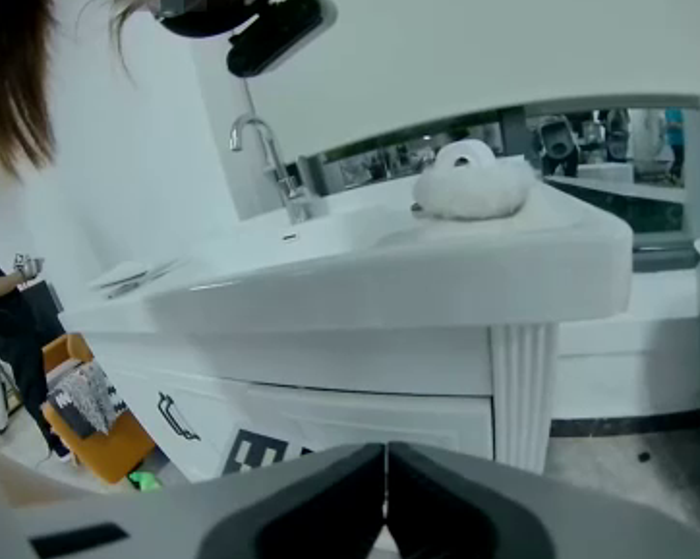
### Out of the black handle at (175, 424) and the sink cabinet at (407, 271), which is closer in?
The sink cabinet

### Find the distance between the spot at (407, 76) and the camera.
About 66.5 centimeters

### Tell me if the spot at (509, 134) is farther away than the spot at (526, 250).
Yes

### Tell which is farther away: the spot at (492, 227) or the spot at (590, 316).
The spot at (492, 227)

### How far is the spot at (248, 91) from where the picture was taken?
About 86.0 centimeters

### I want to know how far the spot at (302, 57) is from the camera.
About 74.8 centimeters

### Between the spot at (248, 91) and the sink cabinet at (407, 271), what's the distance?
About 99.9 centimeters

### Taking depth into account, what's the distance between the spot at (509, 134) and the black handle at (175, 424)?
About 104.5 centimeters

